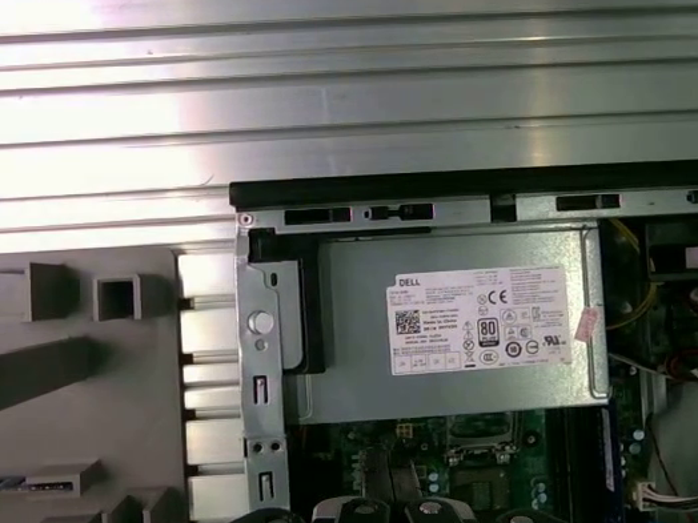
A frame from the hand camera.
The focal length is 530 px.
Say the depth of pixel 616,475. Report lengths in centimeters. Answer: Looks like 33.6 centimeters.
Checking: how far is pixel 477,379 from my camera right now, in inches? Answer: Roughly 8.8 inches from the viewpoint.
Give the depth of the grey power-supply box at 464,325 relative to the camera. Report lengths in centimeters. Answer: Looks like 22.4 centimeters.
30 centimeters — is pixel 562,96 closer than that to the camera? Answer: No.
